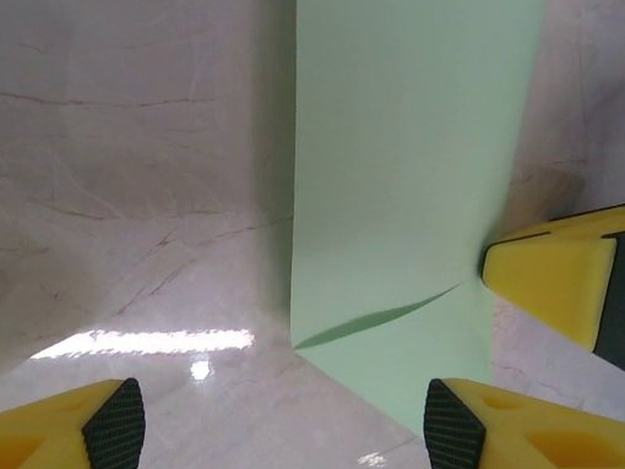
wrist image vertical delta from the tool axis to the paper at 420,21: 64 millimeters up
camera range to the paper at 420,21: 132 millimeters
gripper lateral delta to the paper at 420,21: 39 millimeters to the right
